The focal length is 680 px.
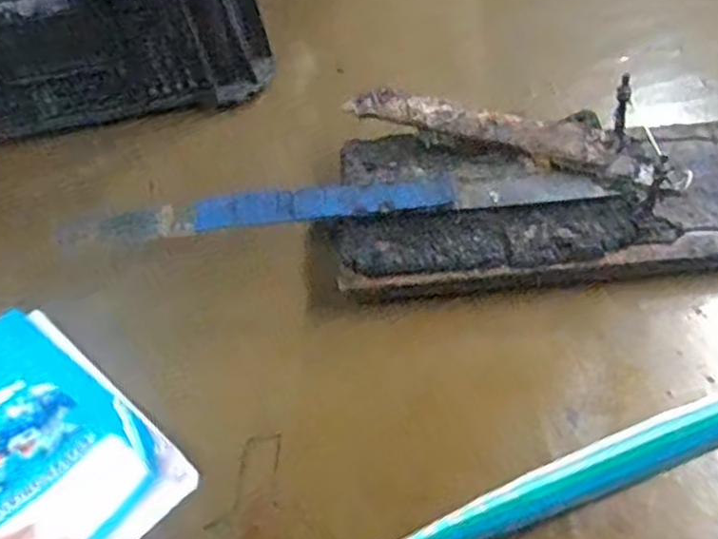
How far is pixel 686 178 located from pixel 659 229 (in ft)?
0.149

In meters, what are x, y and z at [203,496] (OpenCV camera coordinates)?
(-0.096, 0.144, 0.465)

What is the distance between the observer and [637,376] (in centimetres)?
46.0

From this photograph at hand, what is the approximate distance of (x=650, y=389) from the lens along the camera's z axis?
17.90 inches

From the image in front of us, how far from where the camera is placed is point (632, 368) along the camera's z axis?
46.4 cm

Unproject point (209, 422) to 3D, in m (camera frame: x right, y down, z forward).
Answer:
(-0.099, 0.104, 0.498)

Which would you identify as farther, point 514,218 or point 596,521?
point 514,218

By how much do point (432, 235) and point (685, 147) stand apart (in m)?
0.244

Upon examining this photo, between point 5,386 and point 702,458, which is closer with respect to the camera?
point 702,458

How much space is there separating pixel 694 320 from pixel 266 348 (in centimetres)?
31.8

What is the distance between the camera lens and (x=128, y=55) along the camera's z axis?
0.698 meters

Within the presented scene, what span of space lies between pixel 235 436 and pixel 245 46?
16.08 inches

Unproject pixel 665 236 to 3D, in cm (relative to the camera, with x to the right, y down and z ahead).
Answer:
(23.3, -2.5, 48.9)

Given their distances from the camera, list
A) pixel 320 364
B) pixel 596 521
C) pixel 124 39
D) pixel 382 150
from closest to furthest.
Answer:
pixel 596 521 → pixel 320 364 → pixel 382 150 → pixel 124 39

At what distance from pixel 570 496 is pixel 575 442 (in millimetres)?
35

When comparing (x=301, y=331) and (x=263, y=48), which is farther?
(x=263, y=48)

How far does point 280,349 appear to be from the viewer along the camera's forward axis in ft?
1.717

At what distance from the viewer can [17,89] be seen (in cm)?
71.1

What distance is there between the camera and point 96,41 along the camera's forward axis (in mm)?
685

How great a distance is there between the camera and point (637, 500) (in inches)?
16.18

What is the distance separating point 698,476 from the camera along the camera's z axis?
411mm

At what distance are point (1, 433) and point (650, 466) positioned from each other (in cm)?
43.2

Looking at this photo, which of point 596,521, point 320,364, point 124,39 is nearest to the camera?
point 596,521
